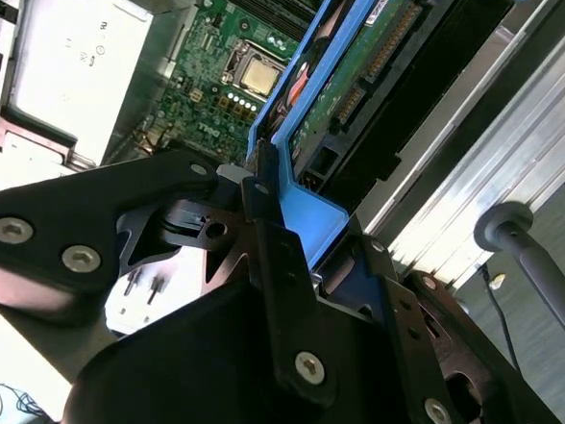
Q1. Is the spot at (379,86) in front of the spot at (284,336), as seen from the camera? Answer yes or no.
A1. No

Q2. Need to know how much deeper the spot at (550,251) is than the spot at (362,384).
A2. 155.3 cm

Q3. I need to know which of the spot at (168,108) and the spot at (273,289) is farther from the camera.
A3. The spot at (168,108)

